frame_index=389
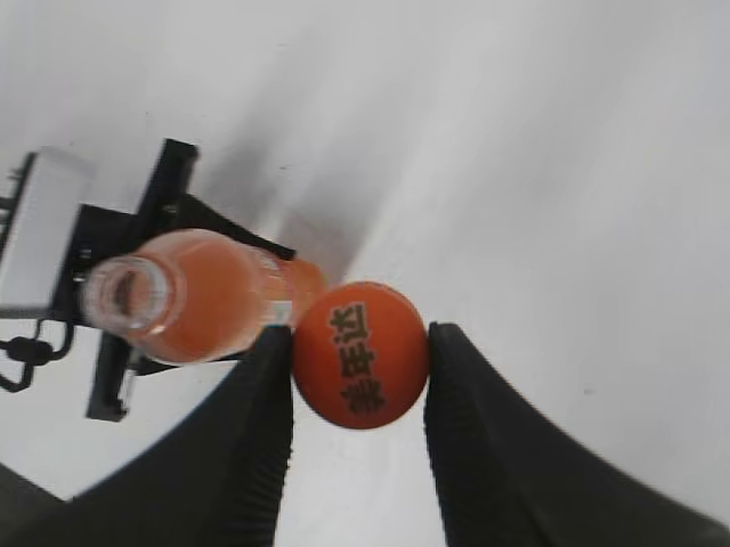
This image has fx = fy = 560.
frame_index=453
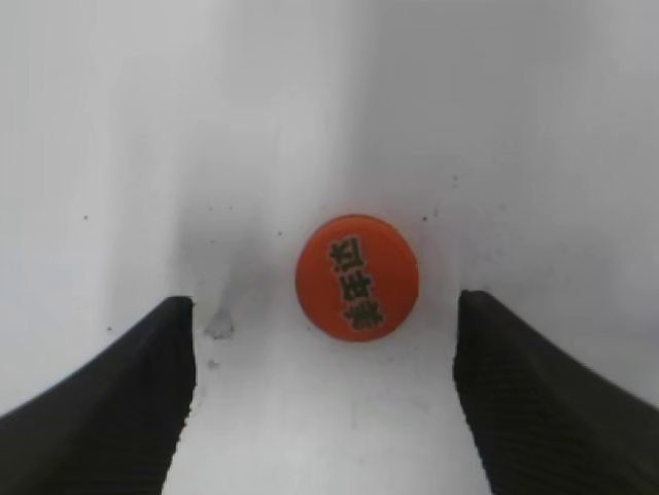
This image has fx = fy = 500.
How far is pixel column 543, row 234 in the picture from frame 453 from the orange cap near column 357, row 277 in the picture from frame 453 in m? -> About 0.045 m
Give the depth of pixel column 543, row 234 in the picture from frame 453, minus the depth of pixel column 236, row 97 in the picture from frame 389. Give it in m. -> -0.328 m
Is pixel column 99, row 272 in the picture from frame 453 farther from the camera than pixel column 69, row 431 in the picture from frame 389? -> No
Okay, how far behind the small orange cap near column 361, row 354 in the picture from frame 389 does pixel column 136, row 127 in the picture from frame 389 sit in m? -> About 0.344 m
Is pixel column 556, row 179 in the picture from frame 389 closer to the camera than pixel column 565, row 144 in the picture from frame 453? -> No
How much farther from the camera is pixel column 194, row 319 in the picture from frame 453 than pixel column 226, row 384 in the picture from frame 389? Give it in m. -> 0.035 m
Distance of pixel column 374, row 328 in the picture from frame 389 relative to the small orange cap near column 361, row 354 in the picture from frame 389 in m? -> About 0.006 m
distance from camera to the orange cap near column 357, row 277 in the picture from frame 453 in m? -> About 0.110 m
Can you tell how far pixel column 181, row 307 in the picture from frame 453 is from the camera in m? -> About 0.110 m
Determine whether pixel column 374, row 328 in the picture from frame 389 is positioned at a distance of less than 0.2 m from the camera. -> Yes
